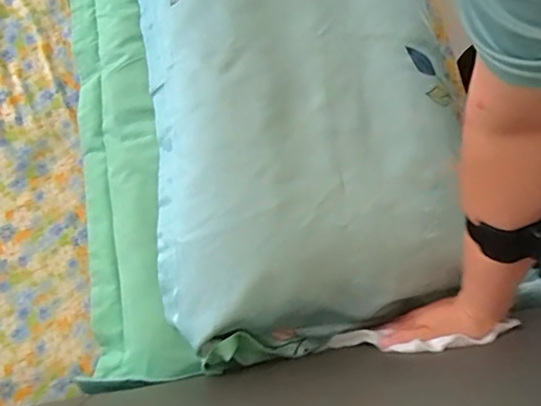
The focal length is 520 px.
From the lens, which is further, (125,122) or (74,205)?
(74,205)

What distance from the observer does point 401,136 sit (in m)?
0.610

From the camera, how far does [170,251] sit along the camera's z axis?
1.950 feet

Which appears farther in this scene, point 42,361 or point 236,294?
point 42,361

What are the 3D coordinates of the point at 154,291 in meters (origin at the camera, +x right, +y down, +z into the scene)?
(-0.138, 0.104, 0.629)

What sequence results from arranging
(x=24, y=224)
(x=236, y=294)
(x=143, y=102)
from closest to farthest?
1. (x=236, y=294)
2. (x=143, y=102)
3. (x=24, y=224)

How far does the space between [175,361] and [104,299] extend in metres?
0.134

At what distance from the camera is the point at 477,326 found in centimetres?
52.7

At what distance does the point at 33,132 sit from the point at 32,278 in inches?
8.21

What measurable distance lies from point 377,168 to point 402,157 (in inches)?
1.46

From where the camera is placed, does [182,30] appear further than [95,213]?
No

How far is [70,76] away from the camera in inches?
30.51

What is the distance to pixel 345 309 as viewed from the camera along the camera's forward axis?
1.896 ft

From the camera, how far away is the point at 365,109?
0.606 metres

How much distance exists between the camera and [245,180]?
1.816 feet

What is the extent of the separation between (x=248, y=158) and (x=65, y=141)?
354 mm

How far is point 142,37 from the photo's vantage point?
670 mm

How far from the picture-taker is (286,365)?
1.952 feet

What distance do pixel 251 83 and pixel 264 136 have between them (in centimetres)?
6.4

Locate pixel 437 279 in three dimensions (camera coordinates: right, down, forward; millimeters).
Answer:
(187, 85, 585)

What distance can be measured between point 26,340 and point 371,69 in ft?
1.874

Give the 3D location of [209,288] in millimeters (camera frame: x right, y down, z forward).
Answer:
(-64, 89, 552)

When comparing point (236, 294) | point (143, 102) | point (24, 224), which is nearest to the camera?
point (236, 294)
